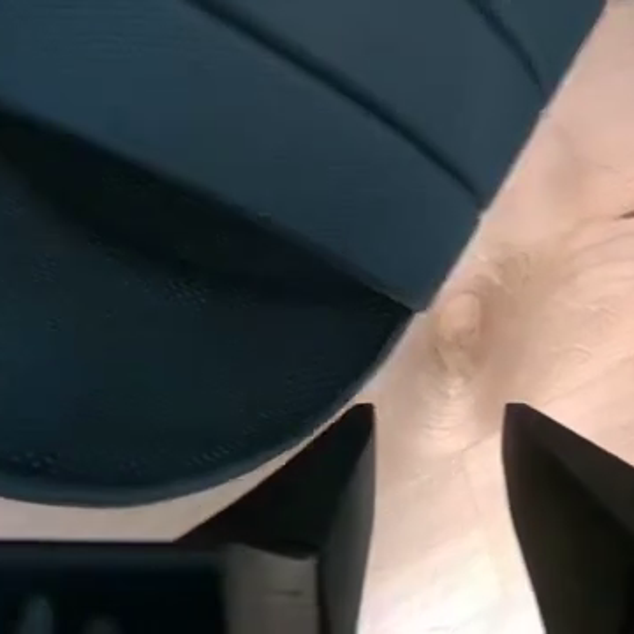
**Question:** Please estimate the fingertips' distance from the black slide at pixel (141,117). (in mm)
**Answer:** 71 millimetres

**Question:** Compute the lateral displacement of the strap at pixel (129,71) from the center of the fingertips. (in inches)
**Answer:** 1.8 inches left

